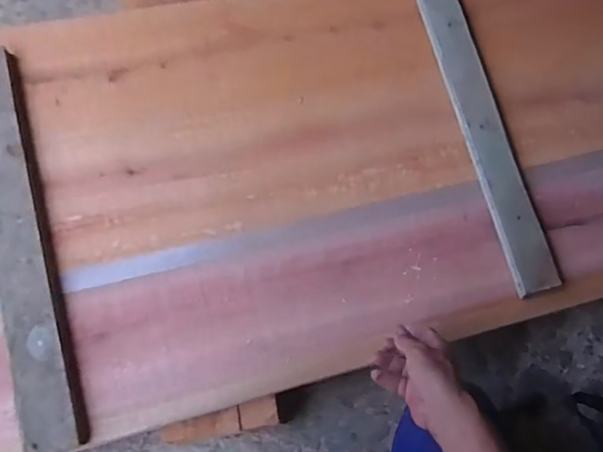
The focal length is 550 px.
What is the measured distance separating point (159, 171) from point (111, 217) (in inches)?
3.53

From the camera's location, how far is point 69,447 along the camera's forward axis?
0.699 meters

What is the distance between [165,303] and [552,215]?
57.9cm

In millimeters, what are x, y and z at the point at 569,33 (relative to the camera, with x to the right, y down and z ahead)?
(416, -296, 828)

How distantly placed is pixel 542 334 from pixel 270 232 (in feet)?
1.436

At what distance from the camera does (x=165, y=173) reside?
838 mm

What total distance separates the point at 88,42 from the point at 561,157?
736mm

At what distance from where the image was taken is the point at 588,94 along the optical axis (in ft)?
2.689

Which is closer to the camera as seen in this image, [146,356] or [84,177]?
[146,356]

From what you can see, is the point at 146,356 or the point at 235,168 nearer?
the point at 146,356

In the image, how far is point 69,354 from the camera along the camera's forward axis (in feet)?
2.444

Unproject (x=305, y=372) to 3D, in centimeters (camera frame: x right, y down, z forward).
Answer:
(0.8, 19.6, 72.2)

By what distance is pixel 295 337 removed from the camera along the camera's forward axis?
73.6 centimetres

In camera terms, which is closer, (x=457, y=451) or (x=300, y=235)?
(x=457, y=451)

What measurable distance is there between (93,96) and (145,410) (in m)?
0.461

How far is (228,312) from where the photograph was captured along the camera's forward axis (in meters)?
0.762

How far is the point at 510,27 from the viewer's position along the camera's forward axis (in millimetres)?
871

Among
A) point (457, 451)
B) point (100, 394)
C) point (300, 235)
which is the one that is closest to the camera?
point (457, 451)

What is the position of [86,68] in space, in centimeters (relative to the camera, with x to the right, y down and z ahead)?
(-30.0, -22.0, 92.4)

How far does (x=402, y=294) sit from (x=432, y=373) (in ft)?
0.702

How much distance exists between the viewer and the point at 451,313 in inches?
29.35

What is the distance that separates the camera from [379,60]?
0.904 m

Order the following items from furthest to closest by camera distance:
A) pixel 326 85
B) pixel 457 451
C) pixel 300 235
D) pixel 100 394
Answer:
pixel 326 85 > pixel 300 235 > pixel 100 394 > pixel 457 451
